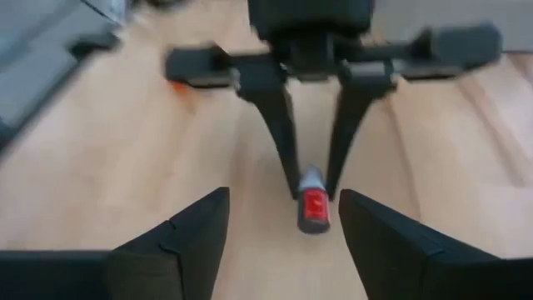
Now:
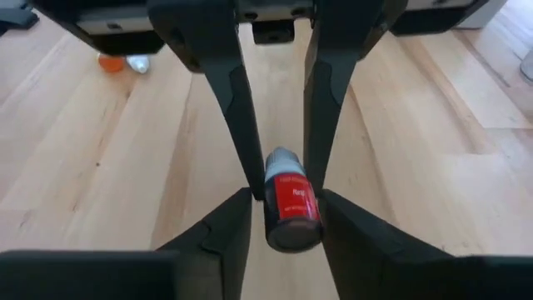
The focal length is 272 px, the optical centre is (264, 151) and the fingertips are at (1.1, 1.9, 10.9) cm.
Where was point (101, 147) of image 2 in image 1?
[171, 156]
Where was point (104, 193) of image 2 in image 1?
[174, 194]
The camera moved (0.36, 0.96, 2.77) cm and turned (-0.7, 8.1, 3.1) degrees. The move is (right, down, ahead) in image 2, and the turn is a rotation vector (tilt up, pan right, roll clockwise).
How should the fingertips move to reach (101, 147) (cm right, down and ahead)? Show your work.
Same point in image 1: (171, 156)
Lens distortion: small
Without the rotation = (171, 156) rotated by (0.7, -8.1, -3.1) degrees = (126, 159)
Shift in x = 126 - 101 = 25 px
Pixels from centre = 126 - 264 = -138 px
Depth = (focal length × move right - pixels from centre × move ahead) / shift = (272 × 0.36 - (-138) × 2.77) / 25 = (97.92 - (-382.26)) / 25 = 480.18 / 25 = 19.2 cm
Right of the camera ≈ -11.7 cm
Down from the camera ≈ -0.3 cm
Offset = (right, down, depth) - fingertips = (-11.7, -0.3, 19.2) - (1.1, 1.9, 10.9) = (-12.8, -2.2, 8.3) cm
Between the fingers? no
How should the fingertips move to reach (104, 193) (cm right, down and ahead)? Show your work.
Same point in image 1: (174, 194)
Lens distortion: small
Without the rotation = (174, 194) rotated by (0.7, -8.1, -3.1) degrees = (132, 199)
Shift in x = 132 - 104 = 28 px
Pixels from centre = 132 - 264 = -132 px
Depth = (focal length × move right - pixels from centre × move ahead) / shift = (272 × 0.36 - (-132) × 2.77) / 28 = (97.92 - (-365.64)) / 28 = 463.56 / 28 = 16.6 cm
Right of the camera = (x - centre x) × depth / focal length = (104 - 264) × 16.6 / 272 = -9.8 cm
Down from the camera = (y - centre y) × depth / focal length = (193 - 151) × 16.6 / 272 = 2.6 cm
Offset = (right, down, depth) - fingertips = (-9.8, 2.6, 16.6) - (1.1, 1.9, 10.9) = (-10.9, 0.7, 5.7) cm
Between the fingers? no
